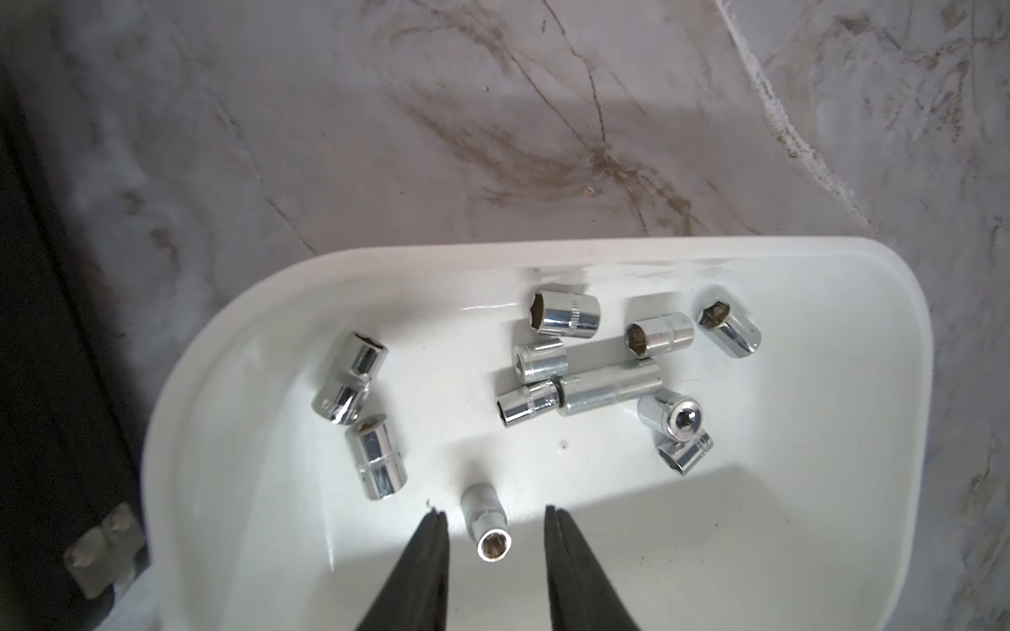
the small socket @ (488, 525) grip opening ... 1.6 centimetres
